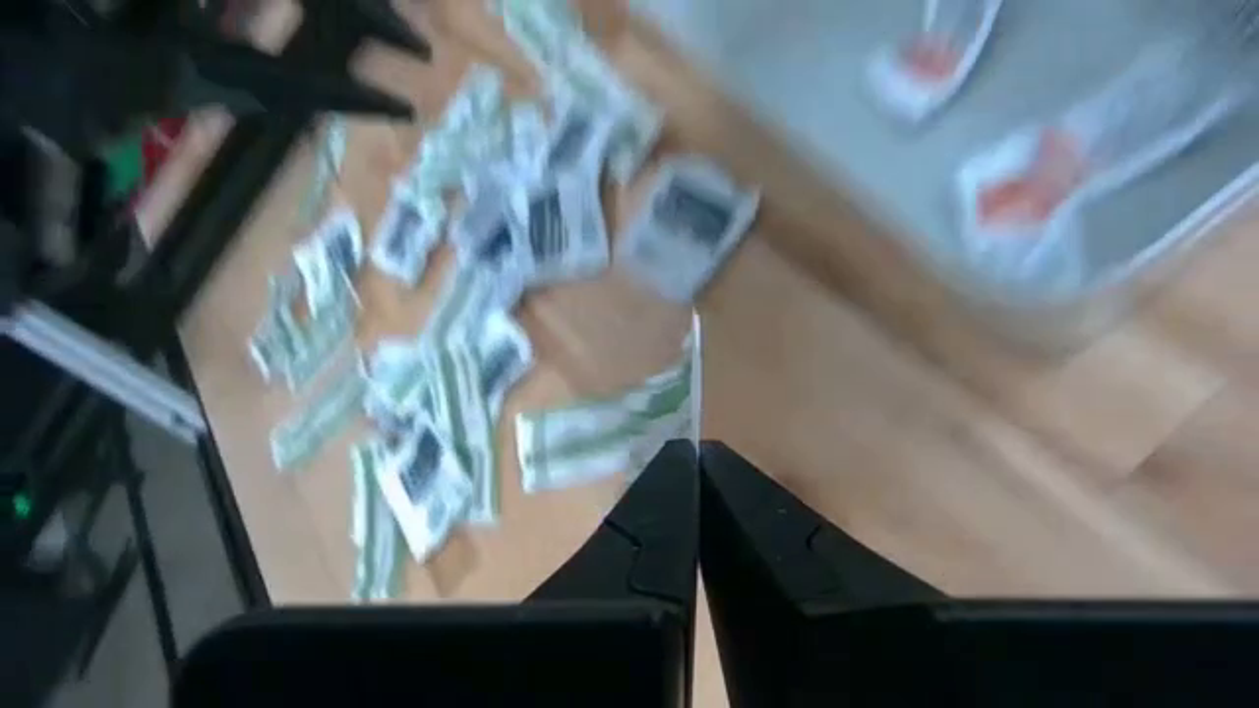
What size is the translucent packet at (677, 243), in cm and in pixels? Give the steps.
True size ≈ 5.7 cm
Edge pixels: (651, 287), (722, 171)
Size in pixels = √((722 - 651)² + (287 - 171)²) = 136 px
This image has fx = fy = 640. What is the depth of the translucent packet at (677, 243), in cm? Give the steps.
Distance from the camera = focal length × true size / size in pixels = 640 × 5.7 / 136 = 26.8 cm
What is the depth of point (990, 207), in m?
0.204
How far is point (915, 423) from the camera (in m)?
0.207
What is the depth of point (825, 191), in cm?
24.3
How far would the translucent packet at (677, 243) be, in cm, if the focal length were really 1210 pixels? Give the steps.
Distance from the camera = focal length × true size / size in pixels = 1210 × 5.7 / 136 = 50.7 cm
